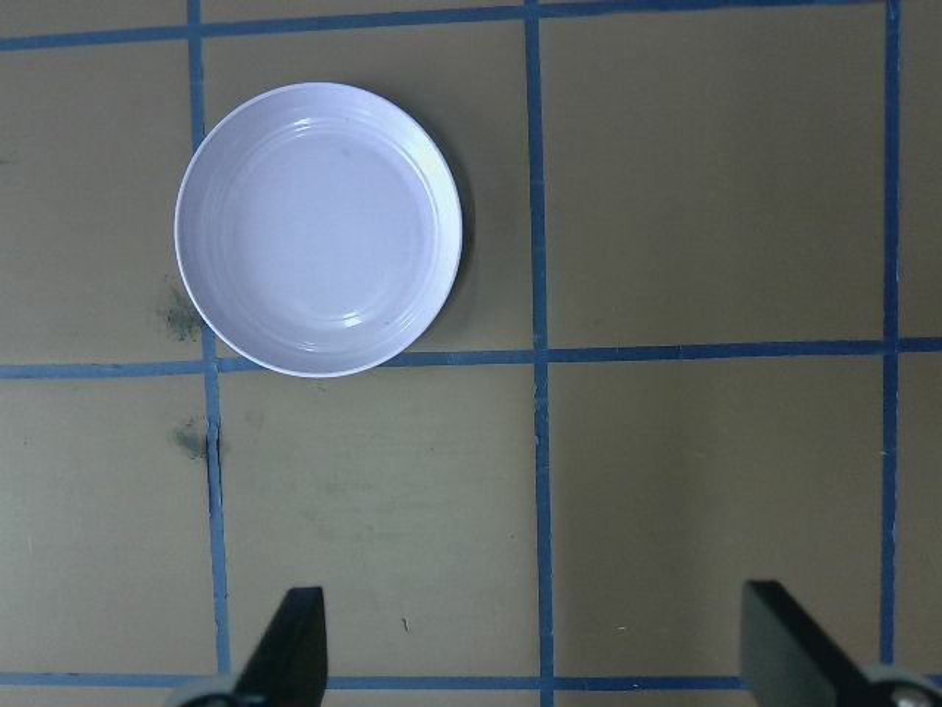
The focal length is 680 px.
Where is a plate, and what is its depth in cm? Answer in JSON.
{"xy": [318, 220], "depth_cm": 48.4}
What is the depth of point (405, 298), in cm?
48.0
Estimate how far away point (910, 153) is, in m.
0.460
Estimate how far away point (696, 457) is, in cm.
48.0
